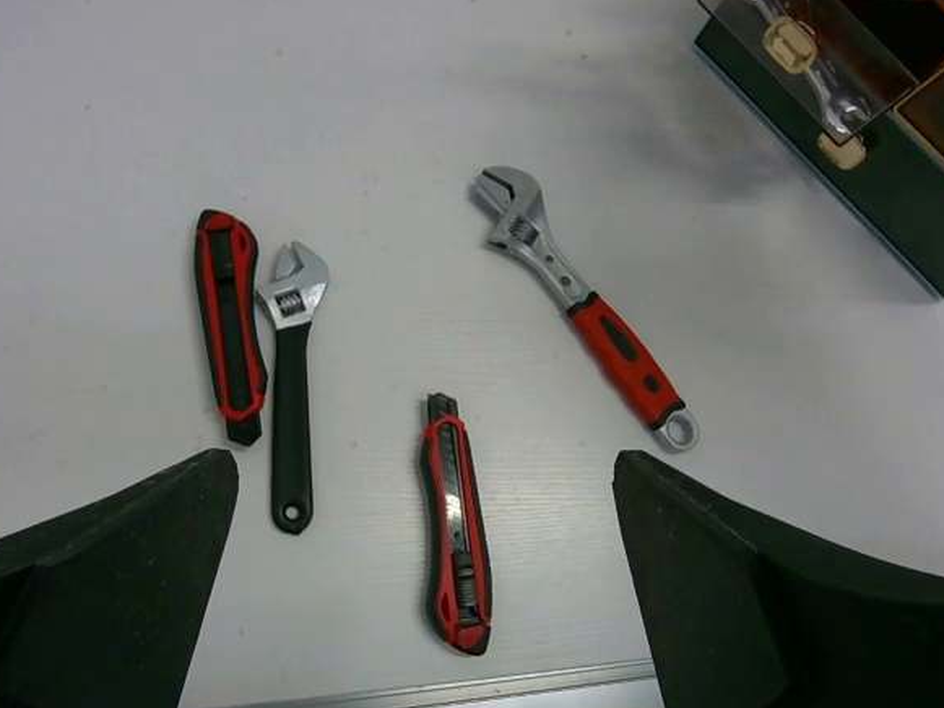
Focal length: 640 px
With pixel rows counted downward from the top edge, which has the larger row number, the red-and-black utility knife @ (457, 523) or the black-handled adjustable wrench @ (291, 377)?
the red-and-black utility knife
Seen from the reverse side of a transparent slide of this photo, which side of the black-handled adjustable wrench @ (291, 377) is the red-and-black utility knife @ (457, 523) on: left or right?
left
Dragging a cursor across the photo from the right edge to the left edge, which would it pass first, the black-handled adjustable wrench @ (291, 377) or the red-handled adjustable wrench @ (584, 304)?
the red-handled adjustable wrench
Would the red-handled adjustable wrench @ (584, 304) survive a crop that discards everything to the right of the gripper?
no
